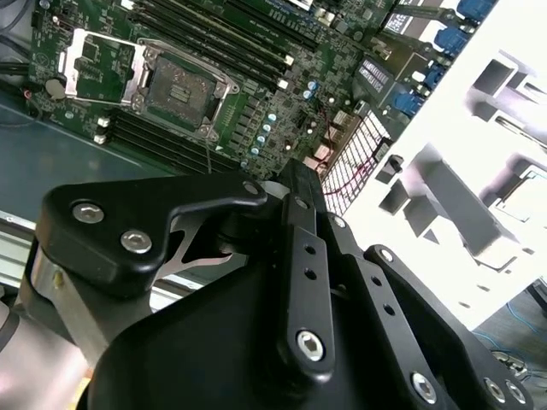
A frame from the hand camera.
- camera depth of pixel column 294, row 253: 3.4in
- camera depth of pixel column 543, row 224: 16.8in
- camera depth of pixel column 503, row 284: 19.0in
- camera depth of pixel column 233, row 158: 14.6in
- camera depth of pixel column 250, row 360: 2.5in
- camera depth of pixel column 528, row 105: 13.4in
